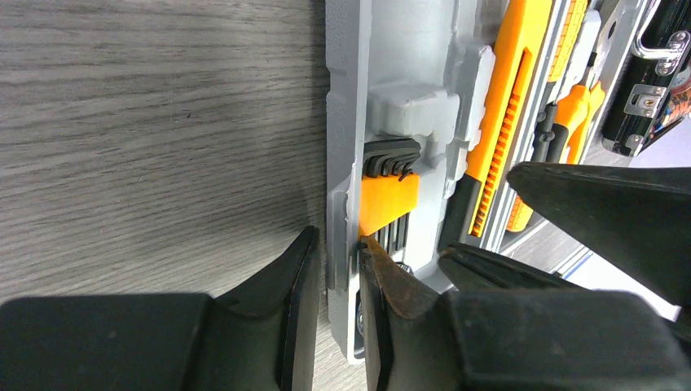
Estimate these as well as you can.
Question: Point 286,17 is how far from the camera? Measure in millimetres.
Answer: Maybe 108 millimeters.

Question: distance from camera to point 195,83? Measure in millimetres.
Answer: Depth: 100 millimeters.

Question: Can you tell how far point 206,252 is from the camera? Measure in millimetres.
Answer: I'd estimate 125 millimeters.

